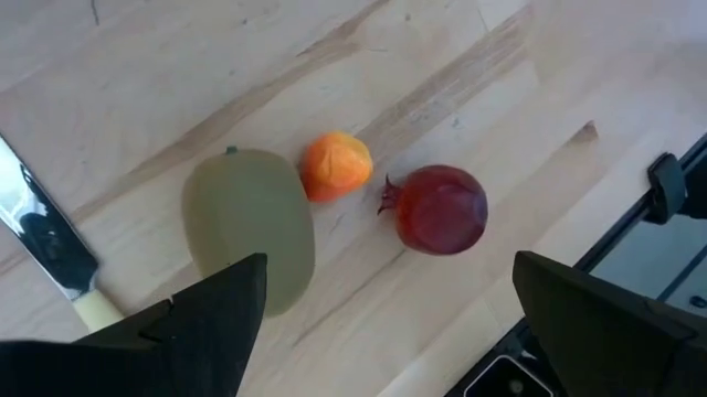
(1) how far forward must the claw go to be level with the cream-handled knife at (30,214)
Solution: 1.2 inches
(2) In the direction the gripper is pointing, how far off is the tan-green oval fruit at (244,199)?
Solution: 0.9 inches
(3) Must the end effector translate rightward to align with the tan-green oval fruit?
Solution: no
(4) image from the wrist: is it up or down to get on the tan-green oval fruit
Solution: up
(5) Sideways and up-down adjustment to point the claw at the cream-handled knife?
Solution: left: 5.4 inches / up: 0.2 inches
